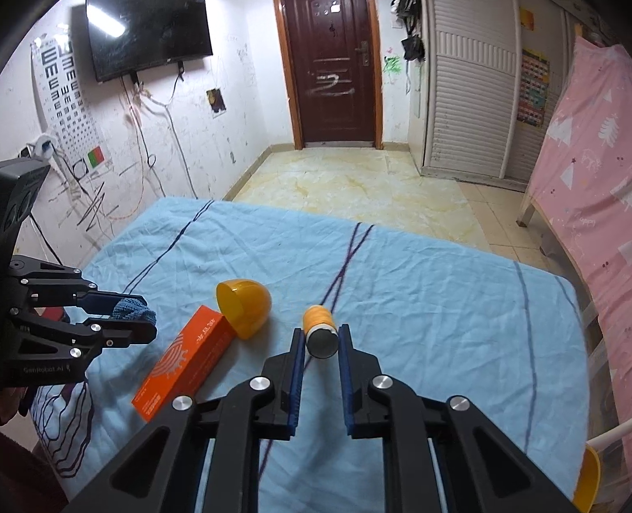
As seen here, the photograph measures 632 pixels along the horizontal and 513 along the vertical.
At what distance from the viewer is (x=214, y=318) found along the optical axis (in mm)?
155

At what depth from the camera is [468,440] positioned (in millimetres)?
46

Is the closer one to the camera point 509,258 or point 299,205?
point 509,258

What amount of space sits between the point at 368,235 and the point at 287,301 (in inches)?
3.95

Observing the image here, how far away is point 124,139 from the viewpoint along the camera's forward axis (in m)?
0.802

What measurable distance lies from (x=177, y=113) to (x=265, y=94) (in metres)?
1.313

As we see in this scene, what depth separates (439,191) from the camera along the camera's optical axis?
170.5 cm

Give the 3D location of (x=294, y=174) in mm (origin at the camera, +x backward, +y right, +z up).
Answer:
(-2067, -187, 697)

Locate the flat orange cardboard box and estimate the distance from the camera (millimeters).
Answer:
(187, 363), 131 millimeters

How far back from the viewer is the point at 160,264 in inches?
9.52

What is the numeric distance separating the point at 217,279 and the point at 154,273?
8.6cm

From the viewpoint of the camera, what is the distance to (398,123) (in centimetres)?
214.9

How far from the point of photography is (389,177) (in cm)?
189.2

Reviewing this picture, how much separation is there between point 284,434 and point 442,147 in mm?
2113

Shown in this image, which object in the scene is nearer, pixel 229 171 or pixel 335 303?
pixel 335 303

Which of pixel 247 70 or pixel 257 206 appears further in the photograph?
pixel 247 70

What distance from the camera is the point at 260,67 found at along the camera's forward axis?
6.240 ft

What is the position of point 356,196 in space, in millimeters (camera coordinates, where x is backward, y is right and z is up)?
(-1718, 278, 421)
